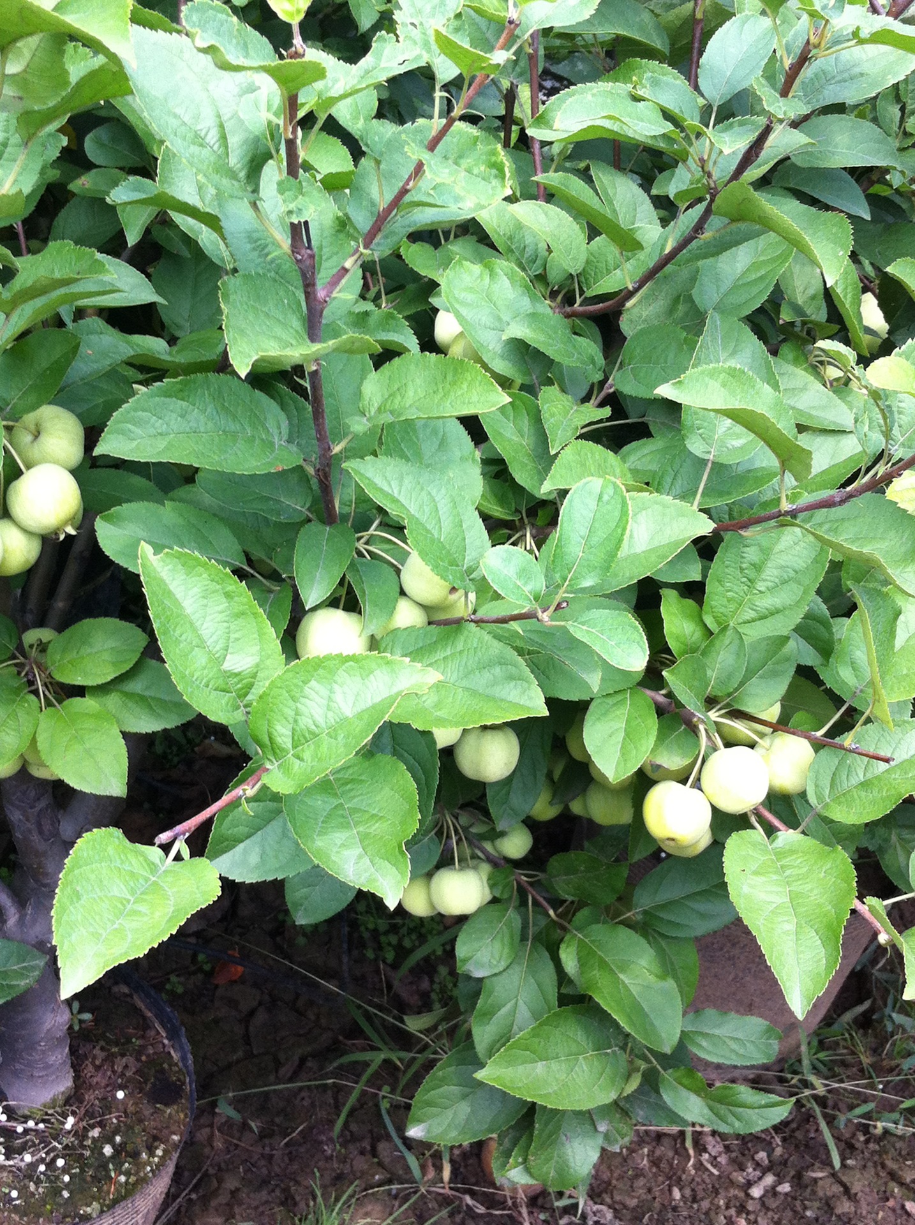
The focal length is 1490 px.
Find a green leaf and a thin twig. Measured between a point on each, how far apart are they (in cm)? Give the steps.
Green leaf: pixel (201, 427), depth ≈ 63.7 cm
Thin twig: pixel (411, 177), depth ≈ 58.3 cm
Difference across the image ≈ 12.9 cm
Depth difference = 63.7 - 58.3 = 5.4 cm
Straight-line distance = sqrt(difference across the image^2 + depth difference^2) = sqrt(12.9^2 + 5.4^2) = 14.0 cm
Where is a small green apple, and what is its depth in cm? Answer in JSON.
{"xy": [331, 633], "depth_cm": 66.0}
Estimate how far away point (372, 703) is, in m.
0.56
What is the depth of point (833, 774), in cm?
72.0
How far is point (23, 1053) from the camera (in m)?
0.98
